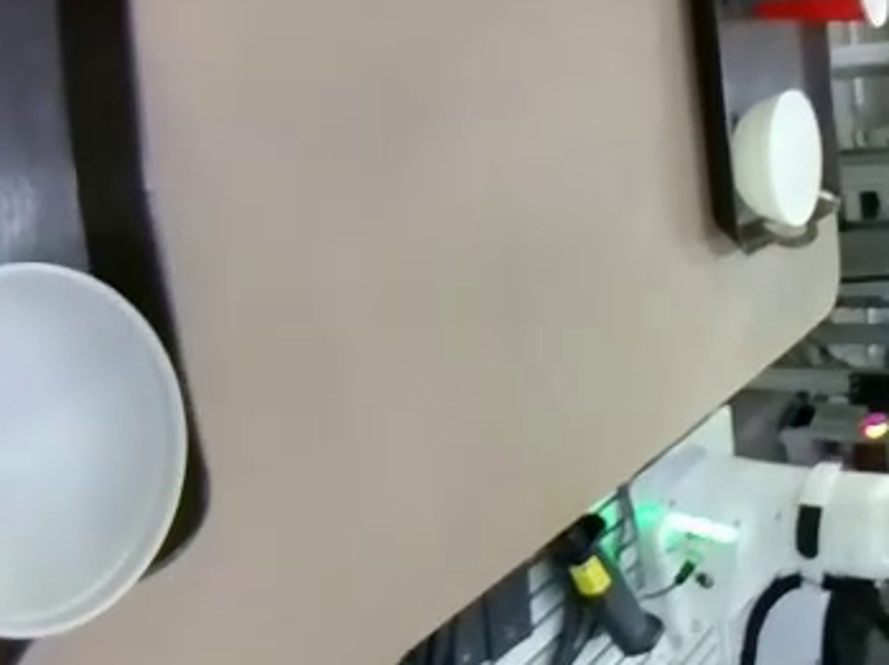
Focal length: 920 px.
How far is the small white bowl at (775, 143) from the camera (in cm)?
77.5
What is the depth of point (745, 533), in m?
1.034
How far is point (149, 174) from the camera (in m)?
0.310
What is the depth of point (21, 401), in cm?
28.3
